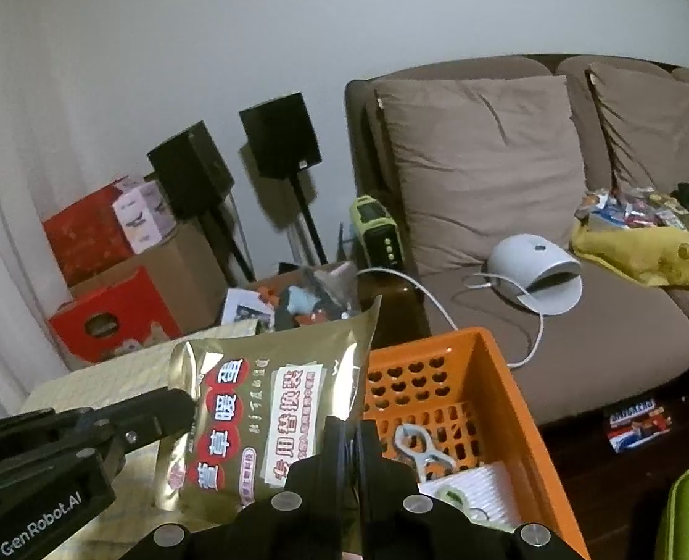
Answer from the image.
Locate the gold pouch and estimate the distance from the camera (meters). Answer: (264, 413), 0.137 m
